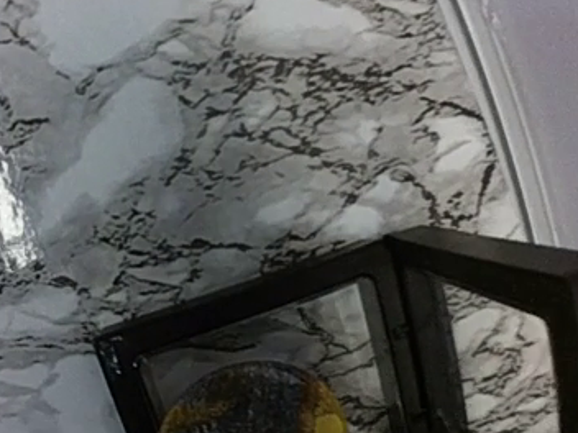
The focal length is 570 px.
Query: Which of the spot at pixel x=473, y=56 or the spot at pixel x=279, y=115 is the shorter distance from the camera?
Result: spot at pixel x=279, y=115
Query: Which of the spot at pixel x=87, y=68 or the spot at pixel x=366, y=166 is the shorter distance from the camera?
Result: spot at pixel x=87, y=68
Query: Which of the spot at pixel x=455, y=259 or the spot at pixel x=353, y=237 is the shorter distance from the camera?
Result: spot at pixel x=455, y=259
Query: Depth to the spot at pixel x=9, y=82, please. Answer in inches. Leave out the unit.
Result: 4.3
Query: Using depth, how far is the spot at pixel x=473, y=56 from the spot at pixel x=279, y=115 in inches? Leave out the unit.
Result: 4.6
